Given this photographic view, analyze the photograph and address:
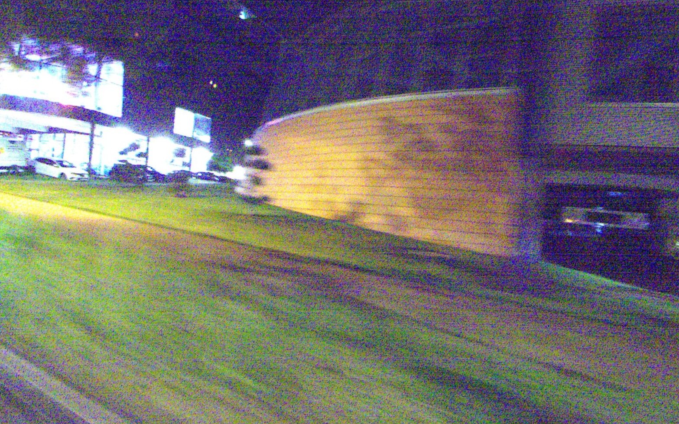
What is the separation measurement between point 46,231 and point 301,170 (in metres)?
10.5

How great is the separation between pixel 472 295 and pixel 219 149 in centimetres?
4814

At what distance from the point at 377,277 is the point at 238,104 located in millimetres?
50315

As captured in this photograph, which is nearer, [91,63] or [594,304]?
[594,304]

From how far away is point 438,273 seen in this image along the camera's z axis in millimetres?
8859

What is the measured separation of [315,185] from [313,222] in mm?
2740

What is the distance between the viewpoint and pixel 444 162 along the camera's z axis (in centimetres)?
1338

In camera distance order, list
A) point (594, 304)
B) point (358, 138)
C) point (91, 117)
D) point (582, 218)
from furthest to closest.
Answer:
1. point (91, 117)
2. point (582, 218)
3. point (358, 138)
4. point (594, 304)

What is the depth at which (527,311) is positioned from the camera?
6.73 metres

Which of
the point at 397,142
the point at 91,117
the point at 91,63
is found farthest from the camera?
the point at 91,117

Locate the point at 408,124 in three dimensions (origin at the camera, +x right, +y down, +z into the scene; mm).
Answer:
(2329, -2851, 14425)

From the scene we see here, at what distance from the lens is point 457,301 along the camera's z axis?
6.85 m

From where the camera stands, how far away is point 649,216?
35.4 metres

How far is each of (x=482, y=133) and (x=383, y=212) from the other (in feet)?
12.6

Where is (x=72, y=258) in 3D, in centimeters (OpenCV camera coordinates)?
(-373, 63, 600)

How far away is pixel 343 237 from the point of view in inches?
467

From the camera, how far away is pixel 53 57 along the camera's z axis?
10.8 metres

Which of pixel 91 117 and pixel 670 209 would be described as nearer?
pixel 670 209

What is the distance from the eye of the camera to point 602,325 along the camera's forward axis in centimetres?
643

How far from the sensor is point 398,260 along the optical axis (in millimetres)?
9611

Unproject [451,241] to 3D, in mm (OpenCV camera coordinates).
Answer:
(3307, 831, 12613)

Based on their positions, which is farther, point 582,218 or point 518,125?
point 582,218

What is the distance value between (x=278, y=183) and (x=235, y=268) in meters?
11.1
